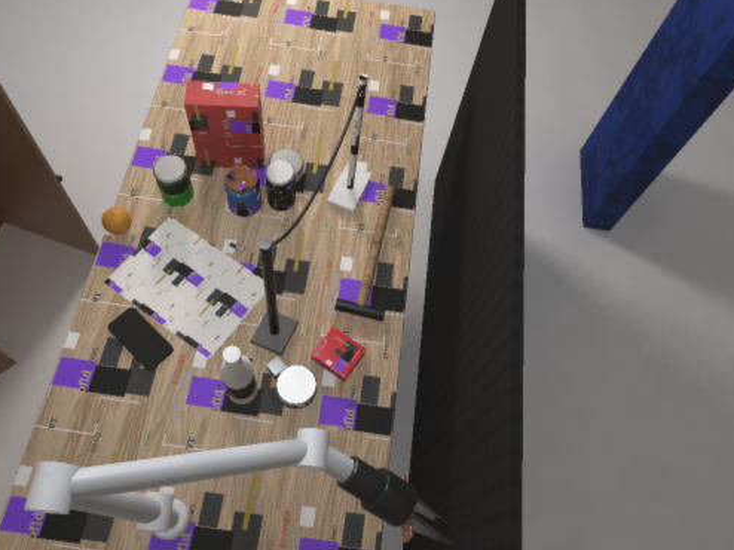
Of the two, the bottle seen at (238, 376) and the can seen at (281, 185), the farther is the can.
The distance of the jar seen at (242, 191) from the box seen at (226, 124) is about 0.15 m.
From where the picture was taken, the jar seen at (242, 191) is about 1.39 m away.
